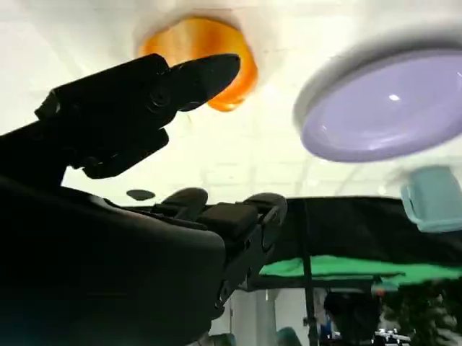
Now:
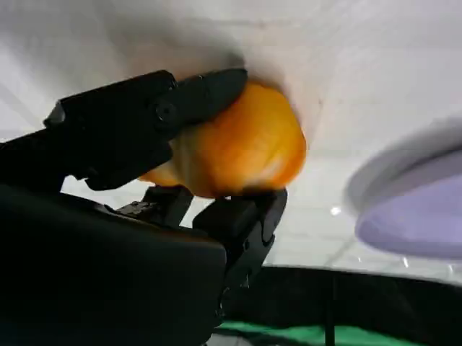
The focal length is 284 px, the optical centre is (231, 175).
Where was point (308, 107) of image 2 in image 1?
[261, 53]
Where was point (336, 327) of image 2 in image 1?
[311, 257]
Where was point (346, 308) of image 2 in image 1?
[318, 240]
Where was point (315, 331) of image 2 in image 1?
[295, 263]
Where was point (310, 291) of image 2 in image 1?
[287, 231]
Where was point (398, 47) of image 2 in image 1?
[302, 14]
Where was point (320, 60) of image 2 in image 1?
[263, 23]
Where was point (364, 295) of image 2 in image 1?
[332, 228]
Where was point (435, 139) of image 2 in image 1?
[337, 68]
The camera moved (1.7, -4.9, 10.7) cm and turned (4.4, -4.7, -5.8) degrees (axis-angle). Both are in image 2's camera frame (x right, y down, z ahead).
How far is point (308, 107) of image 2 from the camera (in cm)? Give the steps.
In image 1: (261, 53)
Lens distortion: small
Corrected for the turn = (261, 53) rotated by (-4.4, 4.7, 5.8) degrees = (295, 81)
Shift in y = 81 - 107 = -26 px
Pixels from centre = 81 - 175 = -94 px
Depth = (focal length * move down - pixels from centre * move ahead) / shift = (284 * (-4.9) - (-94) * 10.7) / (-26) = (-1391.6 - (-1005.8)) / (-26) = -385.8 / (-26) = 14.8 cm
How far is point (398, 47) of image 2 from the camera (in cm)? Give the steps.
In image 1: (302, 14)
Lens distortion: small
Corrected for the turn = (302, 14) rotated by (-4.4, 4.7, 5.8) degrees = (339, 47)
Shift in x = 339 - 398 = -59 px
Pixels from centre = 339 - 231 = 108 px
Depth = (focal length * move right - pixels from centre * move ahead) / shift = (284 * 1.7 - 108 * 10.7) / (-59) = (482.8 - 1155.6) / (-59) = -672.8 / (-59) = 11.4 cm
